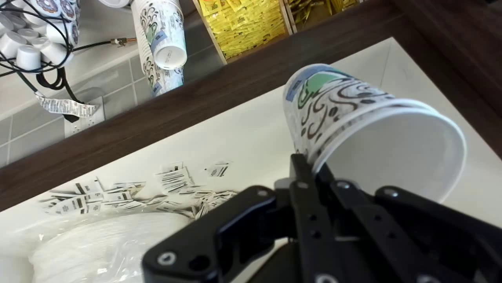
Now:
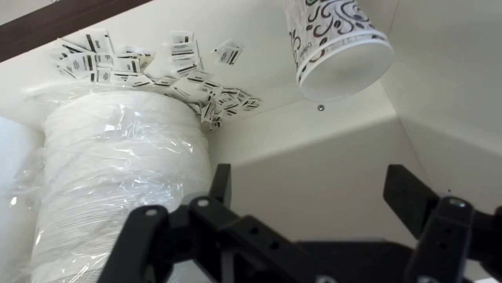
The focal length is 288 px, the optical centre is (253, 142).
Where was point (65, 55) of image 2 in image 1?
[54, 203]
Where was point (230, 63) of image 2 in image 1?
[221, 175]
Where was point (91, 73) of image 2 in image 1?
[81, 209]
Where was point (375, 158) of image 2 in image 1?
hidden
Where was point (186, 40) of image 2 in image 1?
[175, 169]
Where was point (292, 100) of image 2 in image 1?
hidden
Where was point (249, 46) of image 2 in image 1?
[238, 161]
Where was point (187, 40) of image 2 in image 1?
[177, 168]
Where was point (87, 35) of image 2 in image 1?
[76, 184]
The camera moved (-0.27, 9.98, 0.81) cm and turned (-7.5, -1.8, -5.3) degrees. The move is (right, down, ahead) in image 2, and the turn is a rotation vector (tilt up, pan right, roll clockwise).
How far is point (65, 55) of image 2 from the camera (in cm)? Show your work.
In image 1: (54, 203)
Lens distortion: small
With the camera's turn undone = (54, 203) rotated by (7.5, 1.8, 5.3) degrees = (67, 146)
Shift in y = 146 - 55 = 91 px
Pixels from centre = 146 - 142 = 4 px
Depth = (focal length * move down - pixels from centre * move ahead) / shift = (288 * 9.98 - 4 * 0.81) / 91 = (2874.24 - 3.24) / 91 = 2871 / 91 = 31.5 cm
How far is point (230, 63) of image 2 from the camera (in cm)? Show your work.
In image 1: (221, 175)
Lens distortion: small
With the camera's turn undone = (221, 175) rotated by (7.5, 1.8, 5.3) degrees = (229, 135)
Shift in y = 135 - 63 = 72 px
Pixels from centre = 135 - 142 = -7 px
Depth = (focal length * move down - pixels from centre * move ahead) / shift = (288 * 9.98 - (-7) * 0.81) / 72 = (2874.24 - (-5.67)) / 72 = 2879.91 / 72 = 40.0 cm
